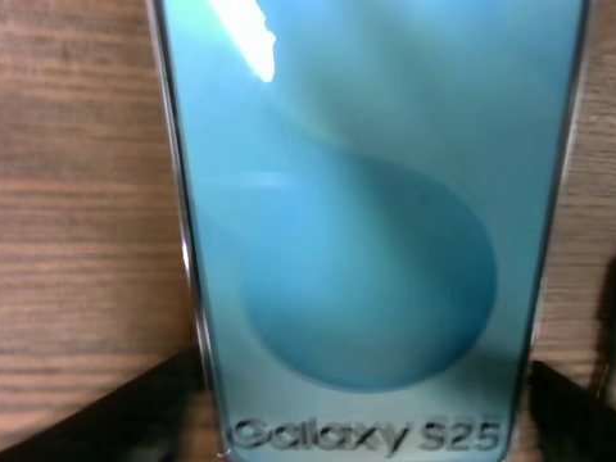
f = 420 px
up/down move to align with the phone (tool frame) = up by 59 millimeters
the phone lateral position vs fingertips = right by 2 millimeters
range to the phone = 72 millimeters
